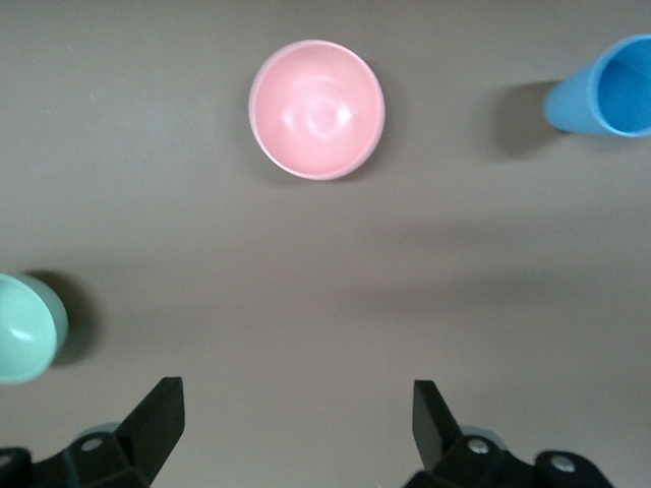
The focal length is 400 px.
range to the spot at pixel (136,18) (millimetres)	438
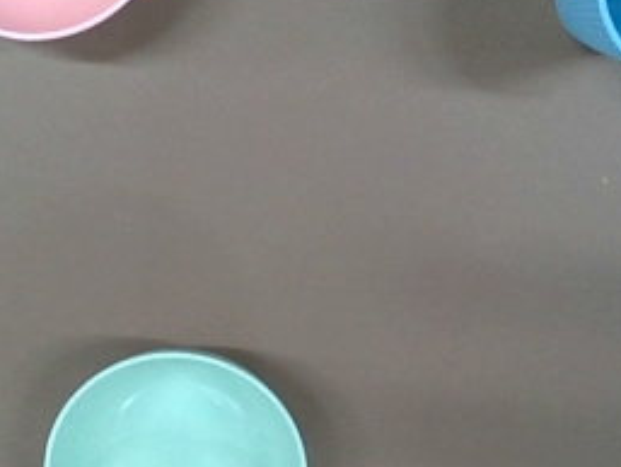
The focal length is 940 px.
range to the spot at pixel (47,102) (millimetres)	486
